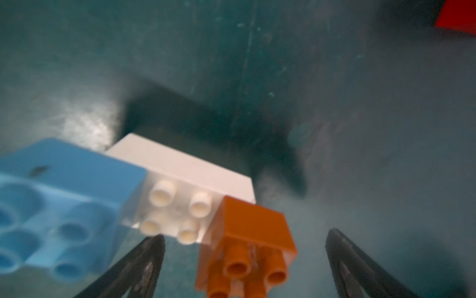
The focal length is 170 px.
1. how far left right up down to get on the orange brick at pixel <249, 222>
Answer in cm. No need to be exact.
0 centimeters right; 3 centimeters up.
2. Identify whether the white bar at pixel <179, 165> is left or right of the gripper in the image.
Left.
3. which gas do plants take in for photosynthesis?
carbon dioxide
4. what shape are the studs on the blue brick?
round, like short cylinders
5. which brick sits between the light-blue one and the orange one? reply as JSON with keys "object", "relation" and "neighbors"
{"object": "white brick", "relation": "between", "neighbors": ["light-blue brick", "orange brick"]}
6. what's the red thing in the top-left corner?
The red thing is in the top-right corner, not the top-left, and only part of it is in view.
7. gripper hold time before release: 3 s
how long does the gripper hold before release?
3 s
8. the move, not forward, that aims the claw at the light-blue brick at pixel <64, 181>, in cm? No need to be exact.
5 centimeters left; 6 centimeters up.
